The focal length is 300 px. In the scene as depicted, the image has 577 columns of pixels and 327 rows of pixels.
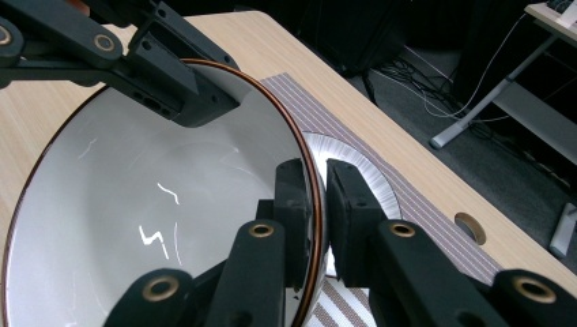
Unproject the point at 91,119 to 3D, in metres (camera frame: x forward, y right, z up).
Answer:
(0.112, -0.075, 0.017)

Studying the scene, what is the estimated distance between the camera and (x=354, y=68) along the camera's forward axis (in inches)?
69.30

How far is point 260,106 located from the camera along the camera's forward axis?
0.311ft

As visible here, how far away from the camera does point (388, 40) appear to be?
5.697ft

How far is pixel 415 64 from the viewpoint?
2163 mm

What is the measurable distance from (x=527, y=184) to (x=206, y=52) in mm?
2220

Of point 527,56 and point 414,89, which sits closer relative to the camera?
point 527,56

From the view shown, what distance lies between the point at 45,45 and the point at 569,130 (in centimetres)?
209.7

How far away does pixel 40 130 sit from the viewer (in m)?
0.292

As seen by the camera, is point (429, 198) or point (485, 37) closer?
point (429, 198)

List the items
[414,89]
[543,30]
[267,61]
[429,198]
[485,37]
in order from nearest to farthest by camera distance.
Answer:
1. [429,198]
2. [267,61]
3. [543,30]
4. [485,37]
5. [414,89]

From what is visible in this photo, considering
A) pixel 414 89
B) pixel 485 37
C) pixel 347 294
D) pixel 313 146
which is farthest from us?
pixel 414 89

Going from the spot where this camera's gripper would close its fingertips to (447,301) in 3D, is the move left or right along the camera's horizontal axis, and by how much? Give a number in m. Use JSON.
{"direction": "right", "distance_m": 0.016}

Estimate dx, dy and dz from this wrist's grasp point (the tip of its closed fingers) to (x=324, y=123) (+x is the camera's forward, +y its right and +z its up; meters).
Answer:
(0.332, 0.046, 0.066)

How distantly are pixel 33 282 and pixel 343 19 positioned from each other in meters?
1.792

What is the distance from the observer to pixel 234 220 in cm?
13.6

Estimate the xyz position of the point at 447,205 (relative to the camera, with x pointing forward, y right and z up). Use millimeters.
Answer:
(422, 228, -60)

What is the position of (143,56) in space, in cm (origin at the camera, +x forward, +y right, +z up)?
(9.0, -4.4, 3.2)

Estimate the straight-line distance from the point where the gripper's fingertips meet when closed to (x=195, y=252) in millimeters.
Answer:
68

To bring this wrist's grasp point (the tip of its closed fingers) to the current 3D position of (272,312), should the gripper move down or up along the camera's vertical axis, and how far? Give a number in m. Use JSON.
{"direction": "down", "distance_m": 0.016}

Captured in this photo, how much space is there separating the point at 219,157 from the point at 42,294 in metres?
0.078

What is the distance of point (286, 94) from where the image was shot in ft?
1.500

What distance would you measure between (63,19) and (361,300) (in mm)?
303

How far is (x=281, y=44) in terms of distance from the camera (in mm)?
550

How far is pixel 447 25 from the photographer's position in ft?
6.325

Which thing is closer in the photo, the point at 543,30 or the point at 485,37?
the point at 543,30

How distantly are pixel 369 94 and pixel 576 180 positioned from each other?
140.4cm
